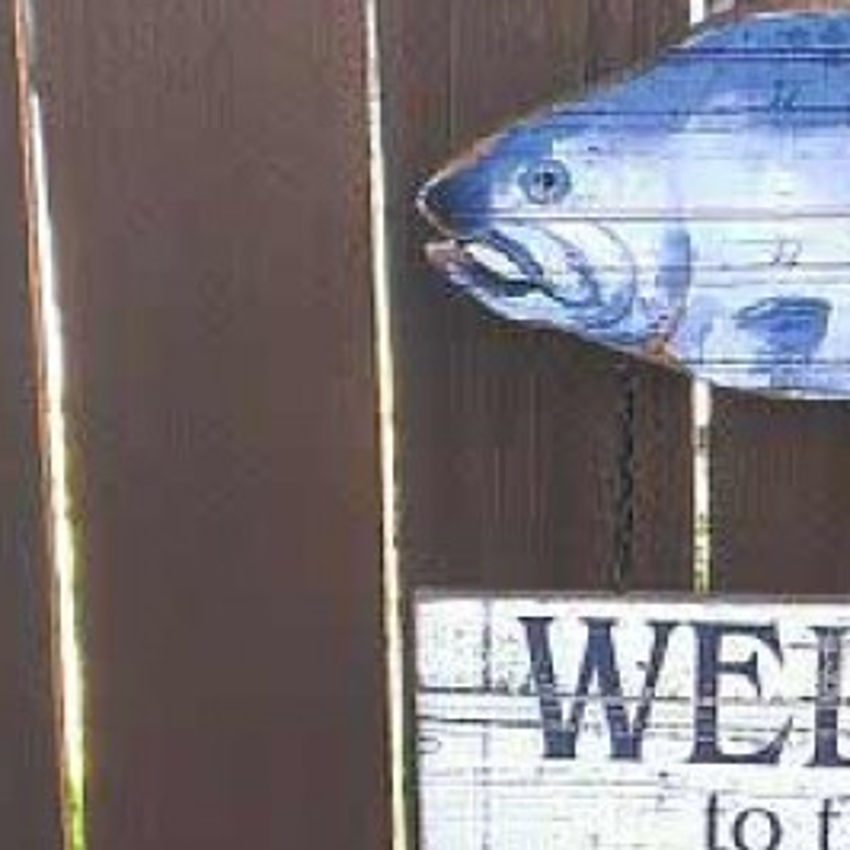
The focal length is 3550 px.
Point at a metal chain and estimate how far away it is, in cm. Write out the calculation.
Pixel: (627, 474)
Edge pixels: (621, 589), (631, 362)
Span in the image = √((631 - 621)² + (589 - 362)²) = 227 px
Actual span ≈ 8.4 cm
Distance from the camera = focal length × actual span / span in the image = 3550 × 8.4 / 227 = 131.4 cm
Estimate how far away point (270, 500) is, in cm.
131.8
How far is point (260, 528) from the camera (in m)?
1.320
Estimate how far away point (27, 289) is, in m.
1.311
